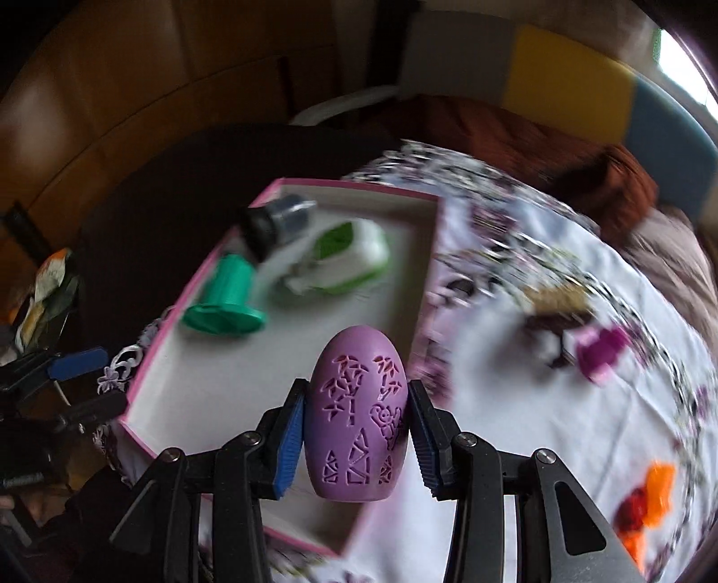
**Question:** How wide is the purple patterned egg from the gripper's point of view (millimeters)? A rough figure will do.
**Answer:** 39

**Question:** Out of the purple patterned egg and the pink-rimmed white cardboard tray, which is closer in?
**Answer:** purple patterned egg

**Question:** Can you measure the purple patterned egg at pixel [355, 428] to the pink-rimmed white cardboard tray at pixel [200, 389] (millimeters)? A rough figure will do.
**Answer:** 154

